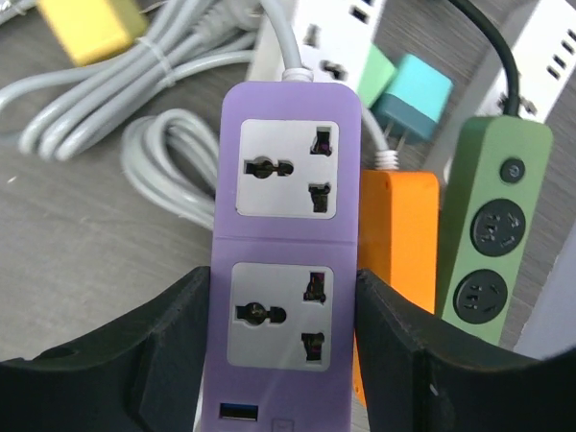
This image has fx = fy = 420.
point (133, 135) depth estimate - 230 mm
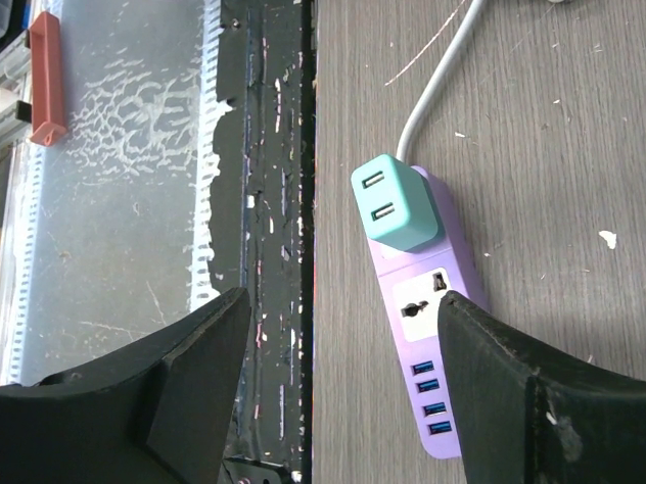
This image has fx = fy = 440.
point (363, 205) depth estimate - 219 mm
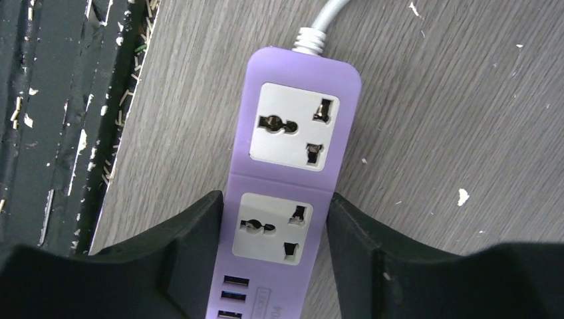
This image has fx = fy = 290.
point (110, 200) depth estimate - 165 mm
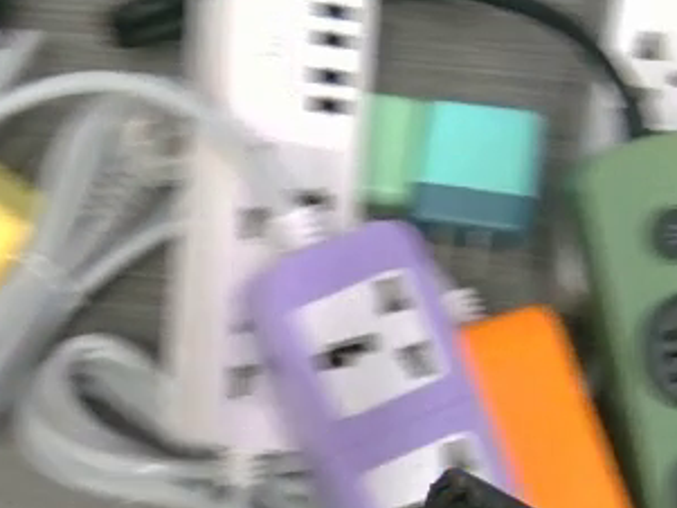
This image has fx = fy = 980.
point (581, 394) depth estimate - 309 mm
